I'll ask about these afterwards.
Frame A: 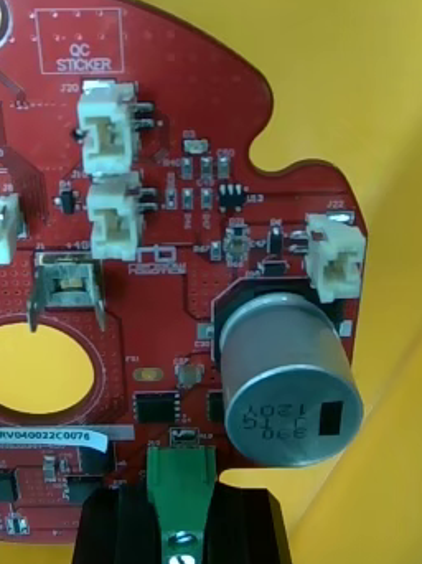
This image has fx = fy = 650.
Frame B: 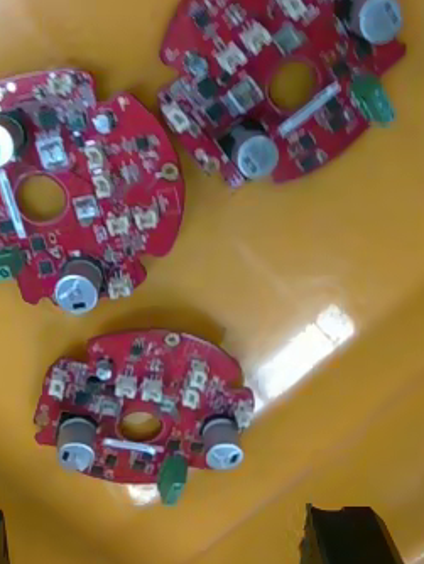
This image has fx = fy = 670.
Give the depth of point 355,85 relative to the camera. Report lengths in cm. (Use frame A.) Estimated at 19 cm.
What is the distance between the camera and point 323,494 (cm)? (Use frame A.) It's about 24 cm away.
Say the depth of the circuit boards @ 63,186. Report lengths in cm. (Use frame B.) About 24 cm from the camera.
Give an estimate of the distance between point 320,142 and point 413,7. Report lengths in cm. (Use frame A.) 5 cm or so.
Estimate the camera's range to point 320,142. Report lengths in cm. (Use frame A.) 19 cm, roughly.
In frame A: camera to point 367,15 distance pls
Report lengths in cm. It's about 18 cm away.
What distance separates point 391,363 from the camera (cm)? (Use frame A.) Around 23 cm.
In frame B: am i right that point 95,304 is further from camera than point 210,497 no
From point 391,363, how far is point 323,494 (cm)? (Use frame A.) Straight line: 5 cm.
